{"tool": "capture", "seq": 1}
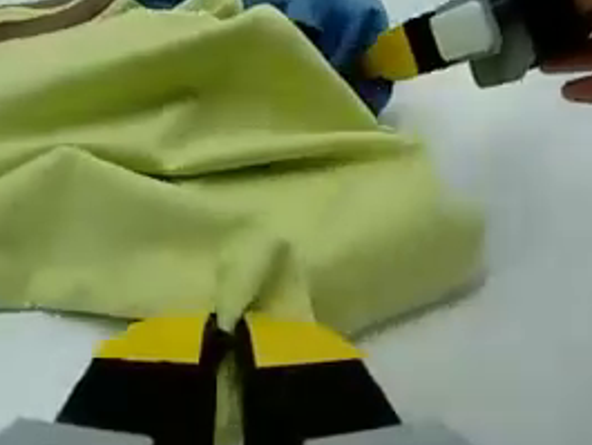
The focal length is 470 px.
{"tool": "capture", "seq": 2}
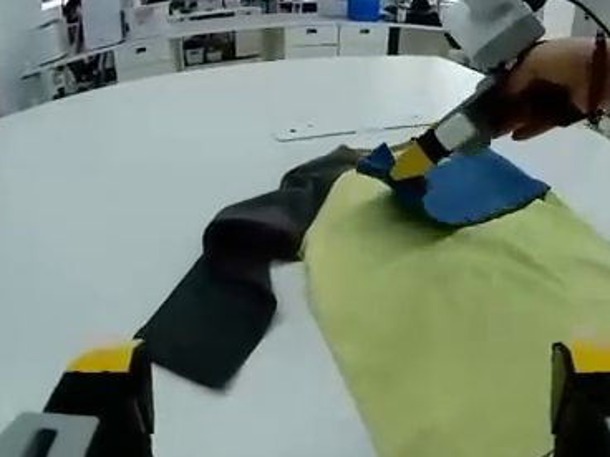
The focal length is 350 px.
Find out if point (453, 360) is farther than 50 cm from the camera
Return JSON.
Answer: {"estimate": false}
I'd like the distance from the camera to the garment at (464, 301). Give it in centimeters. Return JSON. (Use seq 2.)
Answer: {"estimate_cm": 26.4}
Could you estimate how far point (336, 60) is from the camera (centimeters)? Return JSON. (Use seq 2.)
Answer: {"estimate_cm": 100.9}
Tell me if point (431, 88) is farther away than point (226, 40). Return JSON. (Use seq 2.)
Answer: {"estimate": false}
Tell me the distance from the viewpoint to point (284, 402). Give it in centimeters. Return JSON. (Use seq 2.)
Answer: {"estimate_cm": 21.3}
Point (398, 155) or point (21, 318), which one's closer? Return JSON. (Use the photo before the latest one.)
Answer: {"estimate": "point (21, 318)"}
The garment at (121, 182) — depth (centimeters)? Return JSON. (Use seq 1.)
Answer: {"estimate_cm": 15.2}
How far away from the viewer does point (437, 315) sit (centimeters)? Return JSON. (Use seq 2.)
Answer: {"estimate_cm": 25.6}
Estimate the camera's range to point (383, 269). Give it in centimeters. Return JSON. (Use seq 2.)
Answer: {"estimate_cm": 29.9}
